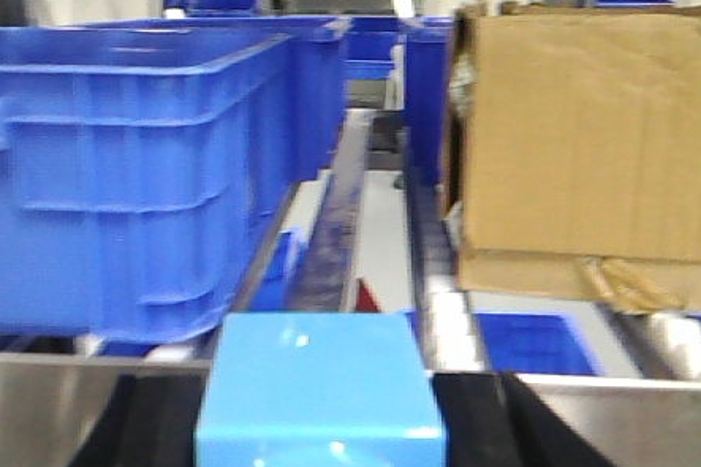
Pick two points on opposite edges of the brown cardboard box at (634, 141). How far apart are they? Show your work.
Physical size ≈ 19.4 cm
Endpoints: (634, 10), (634, 309)
Size in the image = 309 - 10 = 299 px
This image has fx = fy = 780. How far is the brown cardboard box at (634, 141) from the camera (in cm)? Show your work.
Depth = focal length · physical size / size in the image = 780 · 19.4 / 299 = 50.6 cm
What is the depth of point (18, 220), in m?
0.46
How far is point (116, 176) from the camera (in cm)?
43.9
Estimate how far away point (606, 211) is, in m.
0.50
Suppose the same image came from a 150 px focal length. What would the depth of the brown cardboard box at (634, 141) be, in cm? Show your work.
Depth = focal length · physical size / size in the image = 150 · 19.4 / 299 = 9.7 cm
